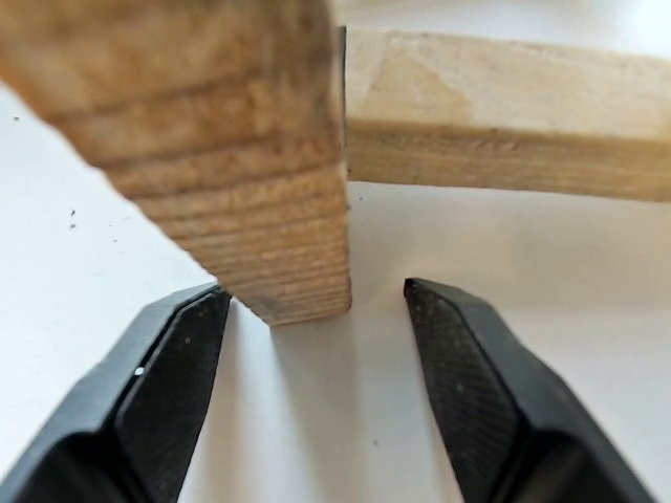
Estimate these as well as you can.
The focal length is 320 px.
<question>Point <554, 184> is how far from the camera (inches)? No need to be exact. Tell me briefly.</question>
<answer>Point <554, 184> sits about 3 inches away.</answer>
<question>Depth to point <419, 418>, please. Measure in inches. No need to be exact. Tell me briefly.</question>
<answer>Around 3 inches.</answer>
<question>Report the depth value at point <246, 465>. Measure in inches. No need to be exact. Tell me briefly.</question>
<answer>Roughly 3 inches.</answer>
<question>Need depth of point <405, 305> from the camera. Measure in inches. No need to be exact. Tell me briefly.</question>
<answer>Its depth is about 4 inches.</answer>
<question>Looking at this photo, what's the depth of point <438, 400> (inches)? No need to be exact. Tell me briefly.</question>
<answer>I'd estimate 3 inches.</answer>
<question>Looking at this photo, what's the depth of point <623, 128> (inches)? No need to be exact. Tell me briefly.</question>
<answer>Looks like 3 inches.</answer>
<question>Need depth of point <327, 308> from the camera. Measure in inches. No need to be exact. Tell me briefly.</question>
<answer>It's about 3 inches away.</answer>
